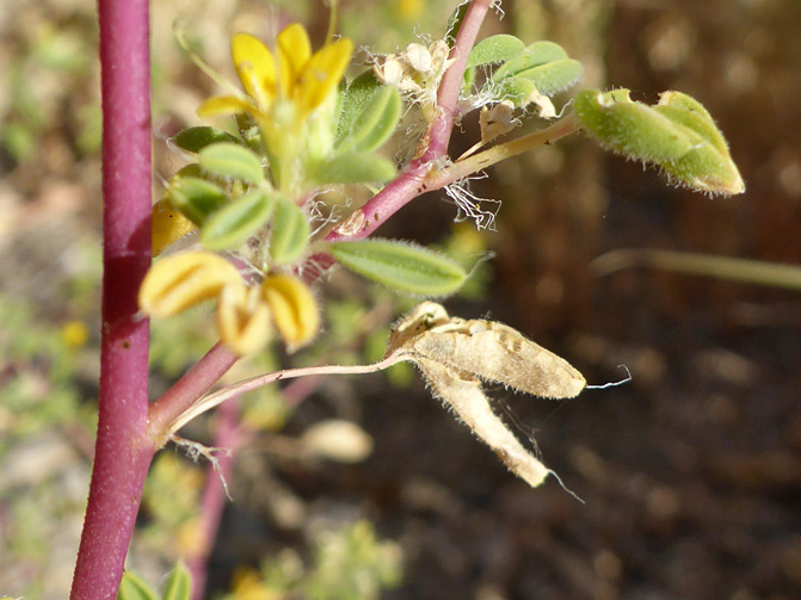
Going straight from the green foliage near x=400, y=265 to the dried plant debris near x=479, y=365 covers 0.5 inches.
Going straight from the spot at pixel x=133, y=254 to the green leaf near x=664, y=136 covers 1.5 inches.
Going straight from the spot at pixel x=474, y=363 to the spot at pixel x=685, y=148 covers 0.9 inches.
